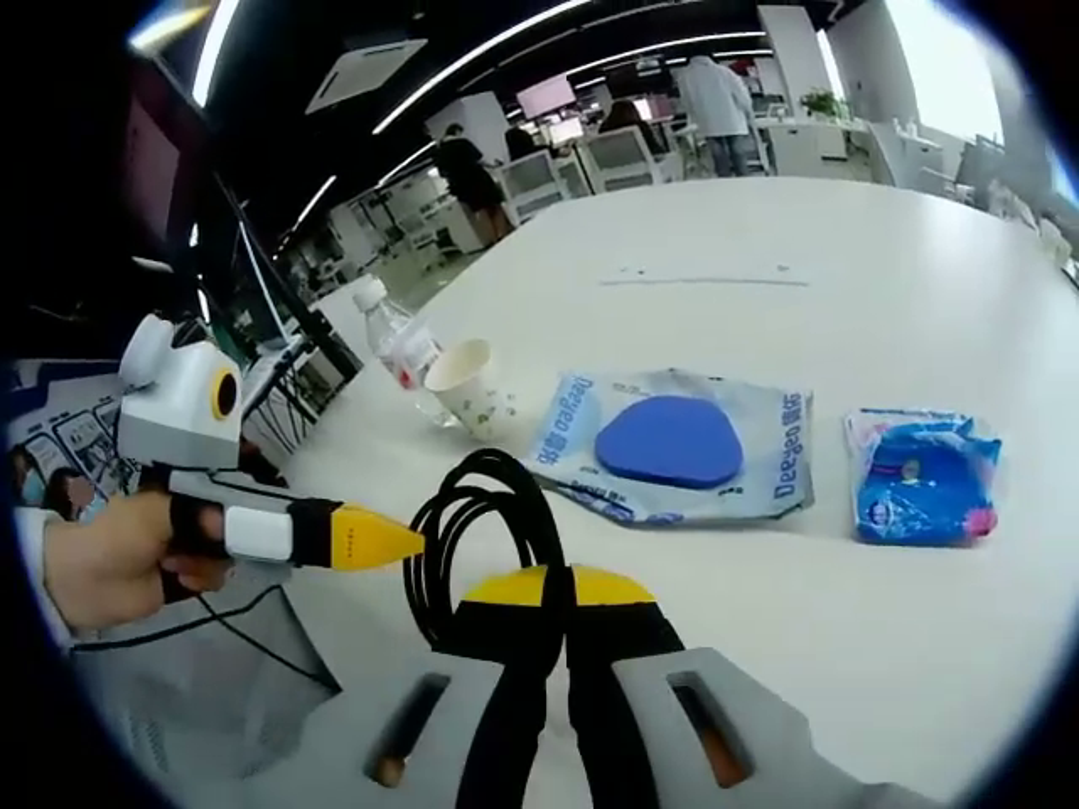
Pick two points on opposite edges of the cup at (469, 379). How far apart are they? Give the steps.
Physical span ≈ 9.6 cm
Endpoints: (444, 352), (513, 424)
Apparent span = √((513 − 444)² + (424 − 352)²) = 100 px
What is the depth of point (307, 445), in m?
0.529
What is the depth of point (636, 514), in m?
0.224
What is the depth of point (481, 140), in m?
4.201
